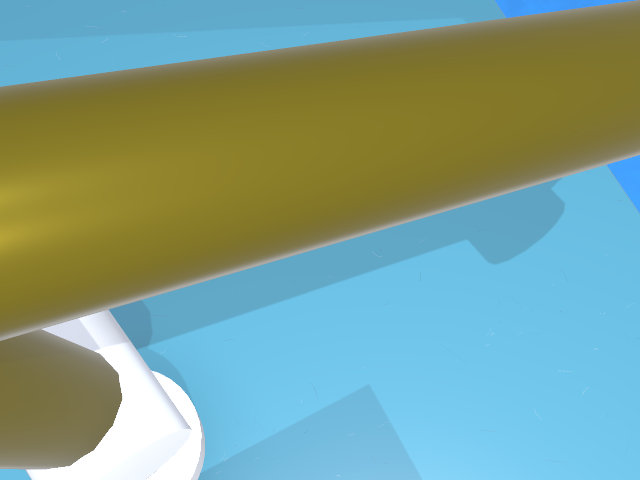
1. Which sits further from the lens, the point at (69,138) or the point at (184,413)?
the point at (184,413)
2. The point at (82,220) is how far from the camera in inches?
5.4 inches
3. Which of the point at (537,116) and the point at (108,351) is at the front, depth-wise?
the point at (537,116)
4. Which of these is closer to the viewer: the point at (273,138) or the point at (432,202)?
the point at (273,138)
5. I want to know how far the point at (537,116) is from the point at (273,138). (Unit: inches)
2.9 inches
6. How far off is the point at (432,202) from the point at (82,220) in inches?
3.4 inches
